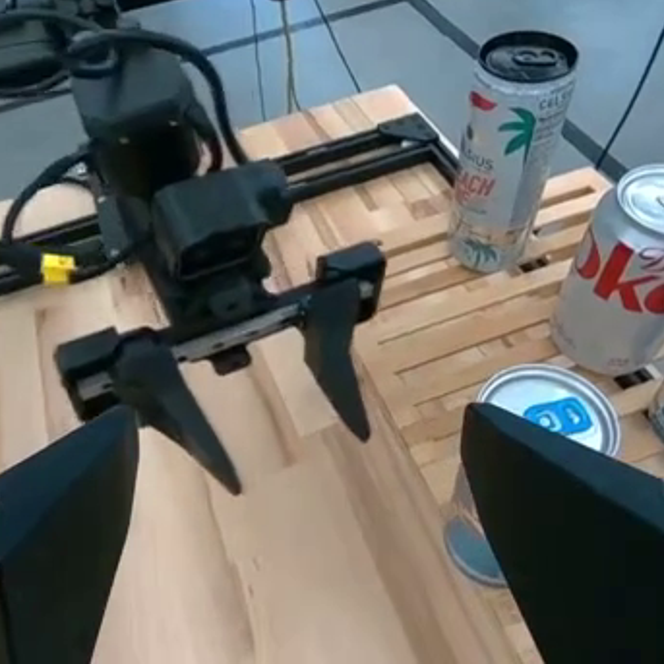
In the camera's view, would moving the gripper a little to the left bring it sideways nearer to the silver can near (655, 244)? Answer: No.
Gripper yanks the silver can near (655, 244) sideways, camera view: which way does it go, right or left? Answer: Left.
Suppose the image is mirrored top-to-bottom; is the black-topped can near (527, 60) then positioned lower in it than the silver can near (655, 244)? Answer: Yes.
